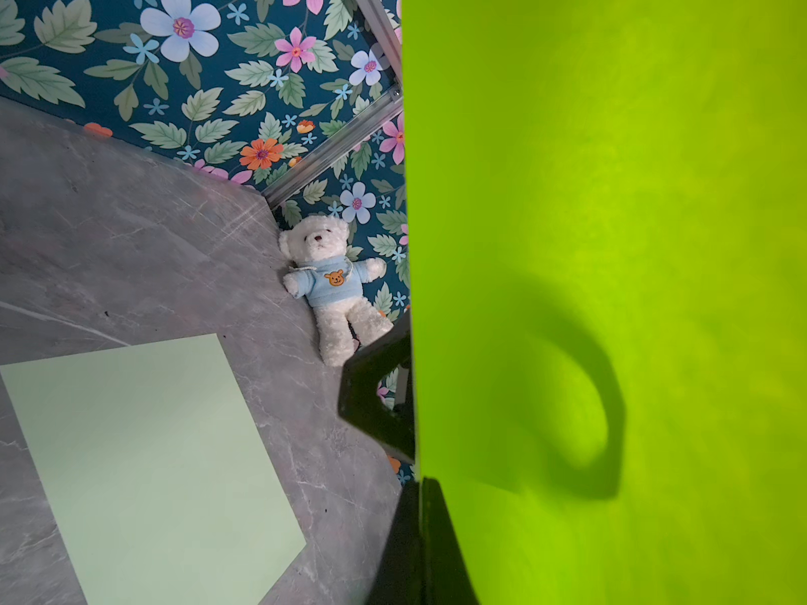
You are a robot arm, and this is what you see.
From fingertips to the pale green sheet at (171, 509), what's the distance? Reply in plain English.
The distance from the fingertips to the pale green sheet at (171, 509) is 39.1 cm.
